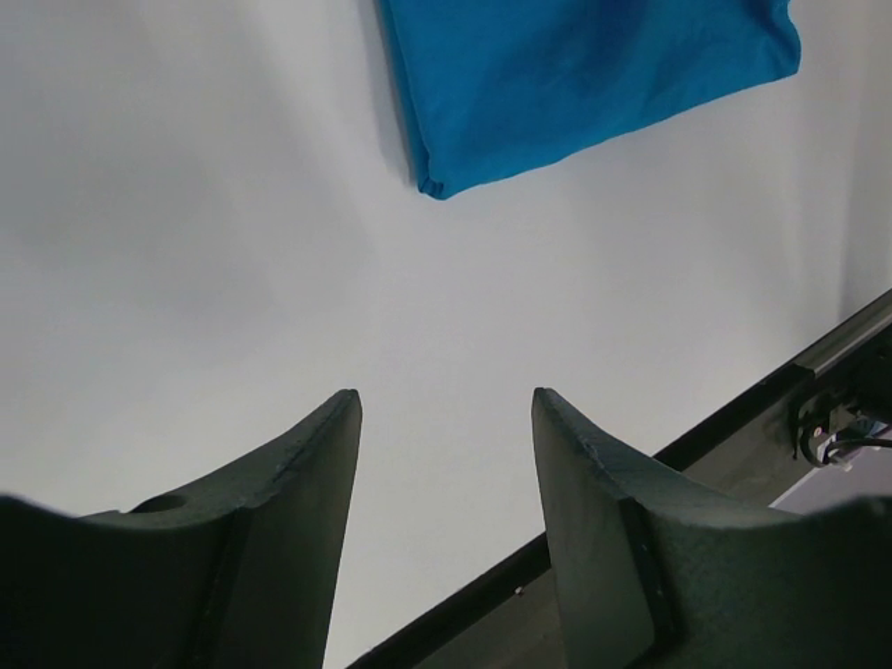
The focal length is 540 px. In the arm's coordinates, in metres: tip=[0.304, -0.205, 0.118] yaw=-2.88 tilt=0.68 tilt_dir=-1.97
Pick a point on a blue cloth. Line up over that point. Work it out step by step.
Blue cloth: pixel (512, 84)
Spot straight below the gripper: (337, 297)
Error right in the picture ≈ 0.080 m
Error up in the picture ≈ 0.087 m
Picture right, in the arm's axes = (cos(yaw), sin(yaw)) = (cos(-2.88), sin(-2.88)) = (-0.966, -0.259)
Picture up, in the arm's axes = (-sin(yaw), cos(yaw)) = (0.259, -0.966)
Move = error right × picture right + error up × picture up = 0.080 × (-0.966, -0.259) + 0.087 × (0.259, -0.966) = (-0.055, -0.105) m
New position = tip + move = (0.304, -0.205) + (-0.055, -0.105) = (0.249, -0.310) m
Distance to move = √((-0.055)² + (-0.105)²) = 0.119 m
Lined up before moving (within 0.02 m)? 0.119 ≥ 0.02, so no
